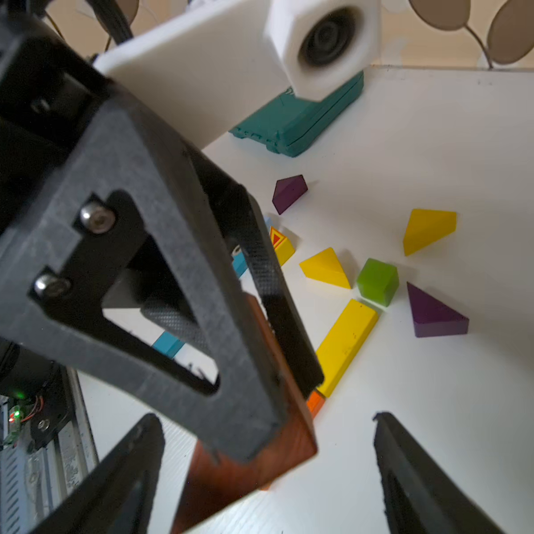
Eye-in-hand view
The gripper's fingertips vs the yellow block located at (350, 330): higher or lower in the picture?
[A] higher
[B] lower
B
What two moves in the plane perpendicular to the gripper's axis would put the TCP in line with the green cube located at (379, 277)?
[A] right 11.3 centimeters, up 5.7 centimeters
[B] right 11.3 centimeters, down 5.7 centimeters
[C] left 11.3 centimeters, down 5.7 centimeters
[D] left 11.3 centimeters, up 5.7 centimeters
B
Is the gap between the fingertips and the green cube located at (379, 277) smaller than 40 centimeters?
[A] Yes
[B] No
A
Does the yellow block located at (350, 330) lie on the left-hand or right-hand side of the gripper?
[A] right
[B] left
A
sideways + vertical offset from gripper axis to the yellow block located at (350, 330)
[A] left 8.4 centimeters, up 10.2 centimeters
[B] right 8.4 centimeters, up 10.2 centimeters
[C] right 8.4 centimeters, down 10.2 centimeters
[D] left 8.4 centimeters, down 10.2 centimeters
C
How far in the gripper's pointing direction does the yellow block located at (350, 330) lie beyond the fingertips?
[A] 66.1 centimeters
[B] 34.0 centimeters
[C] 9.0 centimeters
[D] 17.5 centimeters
D
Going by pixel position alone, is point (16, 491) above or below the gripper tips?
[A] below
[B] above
A
